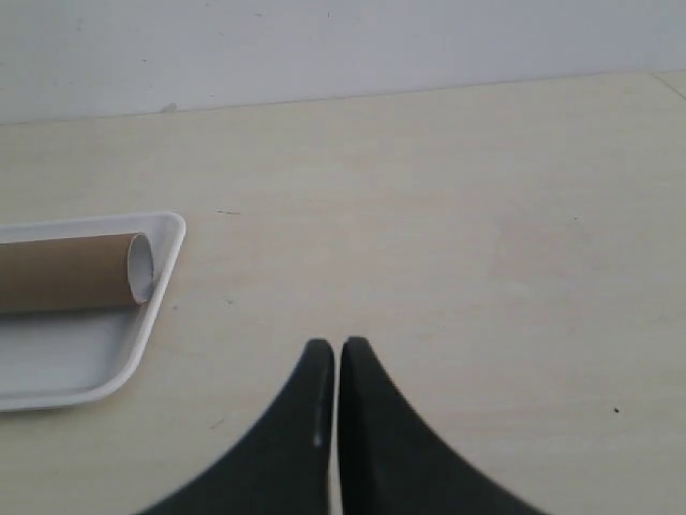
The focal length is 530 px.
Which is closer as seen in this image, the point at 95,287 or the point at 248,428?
the point at 248,428

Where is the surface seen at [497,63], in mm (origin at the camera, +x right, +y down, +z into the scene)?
(190, -210, 647)

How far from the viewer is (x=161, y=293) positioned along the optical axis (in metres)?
0.386

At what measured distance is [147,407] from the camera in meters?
0.313

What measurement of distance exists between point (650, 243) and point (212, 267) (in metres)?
0.328

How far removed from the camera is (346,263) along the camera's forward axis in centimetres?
40.3

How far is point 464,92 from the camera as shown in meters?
0.646

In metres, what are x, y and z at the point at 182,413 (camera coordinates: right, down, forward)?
(-0.092, 0.102, 0.308)

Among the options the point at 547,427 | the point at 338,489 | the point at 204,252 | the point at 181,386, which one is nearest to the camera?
the point at 338,489

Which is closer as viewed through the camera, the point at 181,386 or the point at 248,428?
the point at 248,428

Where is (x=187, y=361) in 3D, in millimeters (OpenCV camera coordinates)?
(-99, 80, 340)

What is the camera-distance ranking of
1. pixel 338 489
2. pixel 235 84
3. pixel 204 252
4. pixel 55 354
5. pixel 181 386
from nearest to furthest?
pixel 338 489 → pixel 181 386 → pixel 55 354 → pixel 204 252 → pixel 235 84

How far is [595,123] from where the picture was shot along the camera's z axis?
54.9 centimetres

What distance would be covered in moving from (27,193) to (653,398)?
0.557 m

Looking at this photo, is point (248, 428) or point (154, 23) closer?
point (248, 428)

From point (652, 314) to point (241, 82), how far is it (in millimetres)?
508

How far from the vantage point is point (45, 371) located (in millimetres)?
341

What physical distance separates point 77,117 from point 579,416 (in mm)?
654

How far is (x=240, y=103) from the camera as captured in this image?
0.669 meters

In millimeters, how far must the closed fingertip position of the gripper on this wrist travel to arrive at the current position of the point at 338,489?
162

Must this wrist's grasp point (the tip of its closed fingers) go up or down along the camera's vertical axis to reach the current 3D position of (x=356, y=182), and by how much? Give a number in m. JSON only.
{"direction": "up", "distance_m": 0.083}

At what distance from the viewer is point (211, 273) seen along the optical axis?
0.407 m

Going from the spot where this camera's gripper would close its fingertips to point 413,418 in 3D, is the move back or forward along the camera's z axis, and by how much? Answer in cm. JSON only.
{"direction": "back", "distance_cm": 3.6}

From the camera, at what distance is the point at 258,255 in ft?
1.382

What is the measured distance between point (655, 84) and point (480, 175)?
0.948 feet

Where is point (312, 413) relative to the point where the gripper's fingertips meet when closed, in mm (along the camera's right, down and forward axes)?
(-4, -4, -36)

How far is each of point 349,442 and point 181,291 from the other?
12.79 inches
